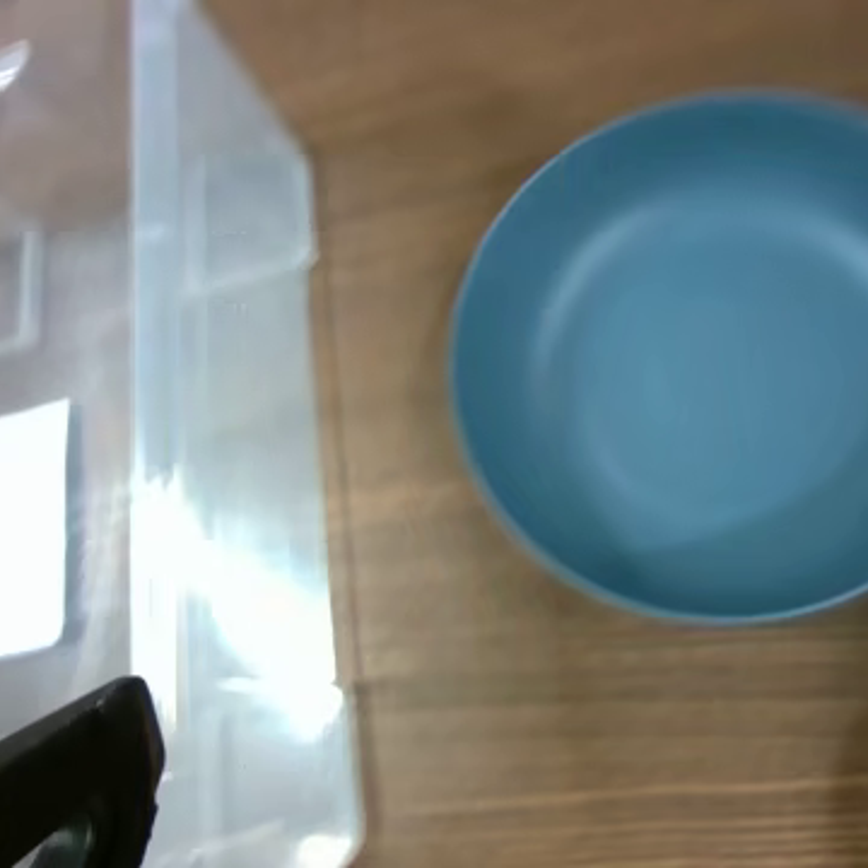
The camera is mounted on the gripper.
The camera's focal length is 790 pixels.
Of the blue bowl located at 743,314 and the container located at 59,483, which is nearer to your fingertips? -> Weighing the blue bowl located at 743,314 against the container, the one closer to the hand is the blue bowl.
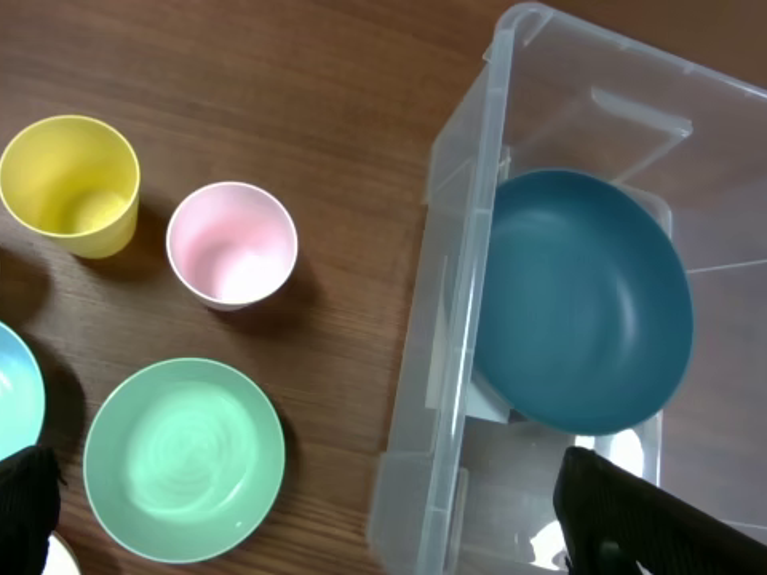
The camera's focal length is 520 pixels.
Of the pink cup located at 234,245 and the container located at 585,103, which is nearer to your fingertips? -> Weighing the pink cup located at 234,245 against the container located at 585,103, the one closer to the hand is the pink cup.
